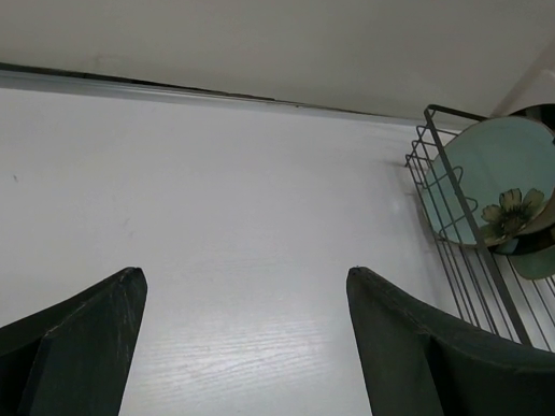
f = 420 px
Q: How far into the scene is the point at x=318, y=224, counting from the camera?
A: 58.6 centimeters
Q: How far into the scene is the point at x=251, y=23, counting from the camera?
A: 62.1 centimeters
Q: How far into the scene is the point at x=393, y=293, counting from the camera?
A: 11.2 centimeters
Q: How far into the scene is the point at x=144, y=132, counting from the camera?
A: 57.8 centimeters
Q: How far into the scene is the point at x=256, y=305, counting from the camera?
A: 47.7 centimeters
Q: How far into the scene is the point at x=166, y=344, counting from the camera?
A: 41.4 centimeters
